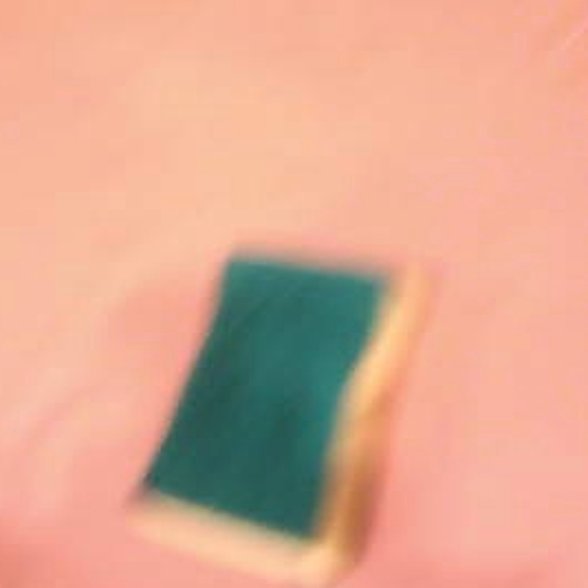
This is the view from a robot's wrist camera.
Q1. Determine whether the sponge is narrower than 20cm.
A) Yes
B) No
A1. A

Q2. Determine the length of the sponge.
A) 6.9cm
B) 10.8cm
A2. B

